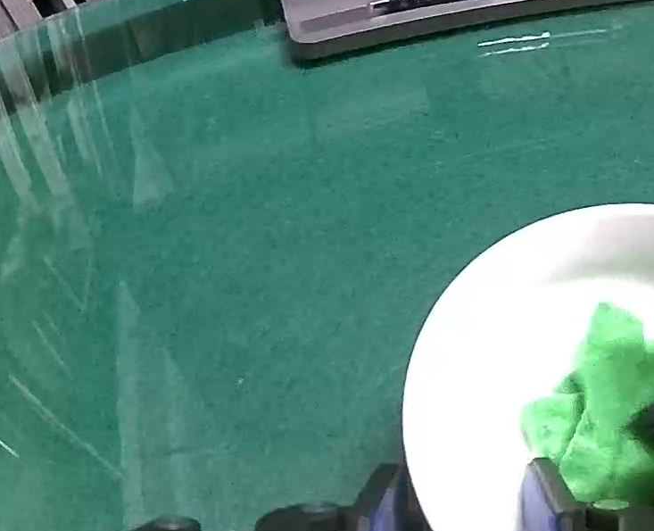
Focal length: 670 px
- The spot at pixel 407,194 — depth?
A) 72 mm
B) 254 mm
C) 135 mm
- B)
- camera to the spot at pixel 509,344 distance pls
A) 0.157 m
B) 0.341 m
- A)
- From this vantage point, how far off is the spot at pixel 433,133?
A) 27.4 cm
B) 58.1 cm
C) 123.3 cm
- A)
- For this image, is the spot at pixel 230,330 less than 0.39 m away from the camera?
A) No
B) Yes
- B)
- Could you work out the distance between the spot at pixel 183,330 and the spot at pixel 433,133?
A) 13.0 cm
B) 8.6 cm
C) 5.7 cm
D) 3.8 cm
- A)
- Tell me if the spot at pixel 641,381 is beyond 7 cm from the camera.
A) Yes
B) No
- A)
